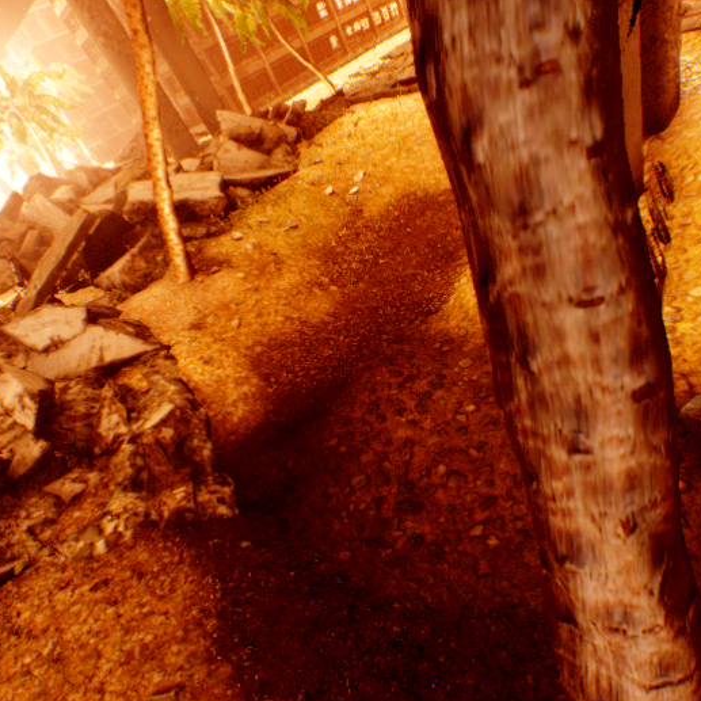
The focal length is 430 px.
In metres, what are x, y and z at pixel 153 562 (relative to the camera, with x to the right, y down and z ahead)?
(-2.73, 2.94, 6.52)

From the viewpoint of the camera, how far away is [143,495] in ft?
24.9

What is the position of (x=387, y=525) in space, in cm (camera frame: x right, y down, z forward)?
(59, 270, 692)

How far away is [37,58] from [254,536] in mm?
77847

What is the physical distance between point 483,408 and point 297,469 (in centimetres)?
365

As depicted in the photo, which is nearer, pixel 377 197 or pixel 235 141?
pixel 377 197

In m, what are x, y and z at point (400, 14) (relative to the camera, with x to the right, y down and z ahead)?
(5.73, -38.34, 46.71)

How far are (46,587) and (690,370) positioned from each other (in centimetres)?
1023

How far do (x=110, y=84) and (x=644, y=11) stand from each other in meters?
60.7

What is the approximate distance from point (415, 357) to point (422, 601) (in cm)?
529

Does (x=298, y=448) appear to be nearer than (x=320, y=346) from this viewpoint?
Yes

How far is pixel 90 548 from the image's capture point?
6806 millimetres

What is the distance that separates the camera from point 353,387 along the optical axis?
31.6 ft

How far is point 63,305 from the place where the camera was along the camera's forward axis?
10326 mm

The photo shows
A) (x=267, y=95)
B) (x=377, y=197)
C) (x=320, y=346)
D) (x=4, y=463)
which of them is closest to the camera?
(x=4, y=463)

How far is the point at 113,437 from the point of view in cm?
841

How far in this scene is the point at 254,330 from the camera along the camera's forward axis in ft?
35.0

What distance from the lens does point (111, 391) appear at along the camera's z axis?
29.5ft

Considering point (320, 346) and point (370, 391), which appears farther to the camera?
point (320, 346)

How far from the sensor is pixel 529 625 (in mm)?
5151

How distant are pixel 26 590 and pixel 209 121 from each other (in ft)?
87.3

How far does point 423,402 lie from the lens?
874cm

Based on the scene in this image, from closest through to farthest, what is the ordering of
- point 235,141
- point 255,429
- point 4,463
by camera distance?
point 4,463 < point 255,429 < point 235,141
